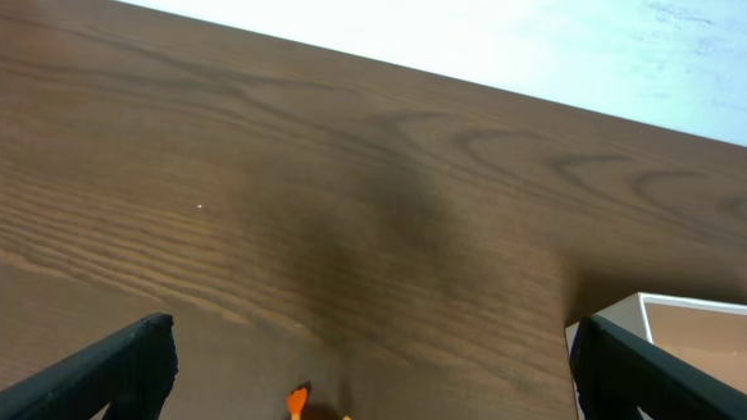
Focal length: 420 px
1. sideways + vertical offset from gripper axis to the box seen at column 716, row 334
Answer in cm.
28.0 cm to the right; 17.8 cm down
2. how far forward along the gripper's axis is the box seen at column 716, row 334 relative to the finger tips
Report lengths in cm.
17.7 cm
